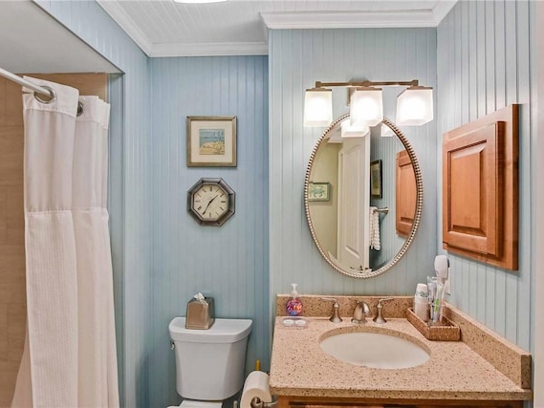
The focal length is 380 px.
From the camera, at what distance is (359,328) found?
1.77m

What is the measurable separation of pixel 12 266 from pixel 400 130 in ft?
6.98

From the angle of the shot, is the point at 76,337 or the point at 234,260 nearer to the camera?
the point at 76,337

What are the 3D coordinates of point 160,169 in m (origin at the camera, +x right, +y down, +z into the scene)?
(-0.68, -0.21, 2.28)

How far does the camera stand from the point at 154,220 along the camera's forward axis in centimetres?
228

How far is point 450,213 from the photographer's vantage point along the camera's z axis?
1.69 meters

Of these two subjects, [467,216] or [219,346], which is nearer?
[467,216]

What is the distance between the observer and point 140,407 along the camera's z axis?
2148 millimetres

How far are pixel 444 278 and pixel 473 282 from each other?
202 millimetres

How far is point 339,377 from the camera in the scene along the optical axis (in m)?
1.26

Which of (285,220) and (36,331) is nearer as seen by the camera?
(36,331)

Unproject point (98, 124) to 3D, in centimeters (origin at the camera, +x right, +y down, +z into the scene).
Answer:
(-79, -36, 171)

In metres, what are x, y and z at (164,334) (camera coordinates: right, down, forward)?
(-0.65, 0.79, 2.28)

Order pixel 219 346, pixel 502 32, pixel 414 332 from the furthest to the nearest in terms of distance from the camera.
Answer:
pixel 219 346 → pixel 414 332 → pixel 502 32

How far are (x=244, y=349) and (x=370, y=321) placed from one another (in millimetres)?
751

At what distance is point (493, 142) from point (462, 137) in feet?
0.85

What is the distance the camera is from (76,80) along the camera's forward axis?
6.37 ft

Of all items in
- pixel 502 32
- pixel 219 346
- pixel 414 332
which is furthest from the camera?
pixel 219 346

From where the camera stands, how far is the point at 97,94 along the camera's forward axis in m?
1.94

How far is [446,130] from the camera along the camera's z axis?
180cm

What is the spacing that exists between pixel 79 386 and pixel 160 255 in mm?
820

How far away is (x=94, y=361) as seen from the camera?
1634mm

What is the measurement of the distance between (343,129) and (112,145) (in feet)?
3.89
